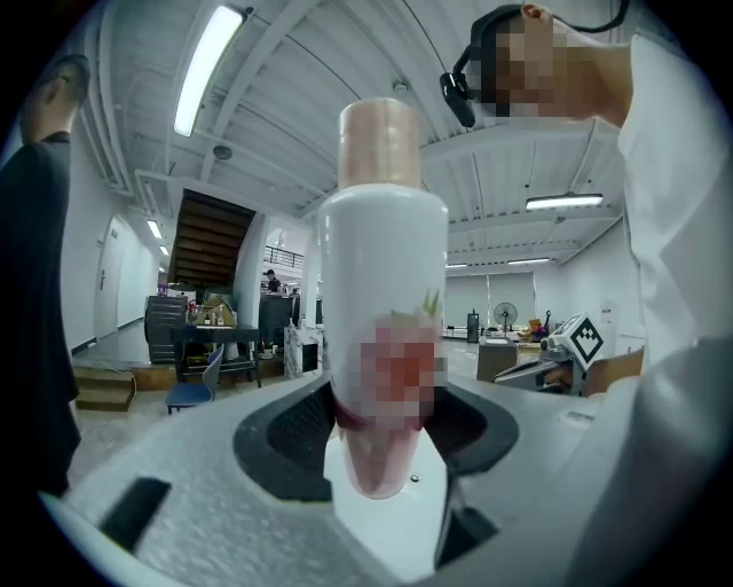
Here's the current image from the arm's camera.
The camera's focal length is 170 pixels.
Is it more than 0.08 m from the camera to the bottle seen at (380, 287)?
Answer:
no
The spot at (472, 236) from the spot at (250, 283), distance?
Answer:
4.72 m
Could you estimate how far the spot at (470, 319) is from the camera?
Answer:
5.63 m
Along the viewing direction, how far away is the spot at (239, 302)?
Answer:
2.87 m
